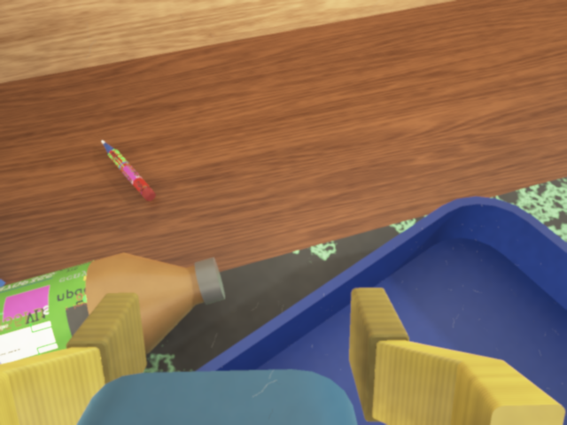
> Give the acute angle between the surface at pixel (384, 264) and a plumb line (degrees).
0
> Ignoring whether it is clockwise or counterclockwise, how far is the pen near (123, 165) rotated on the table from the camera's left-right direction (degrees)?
49
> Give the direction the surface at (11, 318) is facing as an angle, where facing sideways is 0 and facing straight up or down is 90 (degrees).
82
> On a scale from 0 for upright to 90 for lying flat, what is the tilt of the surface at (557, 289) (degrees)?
0
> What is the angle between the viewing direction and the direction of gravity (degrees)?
34
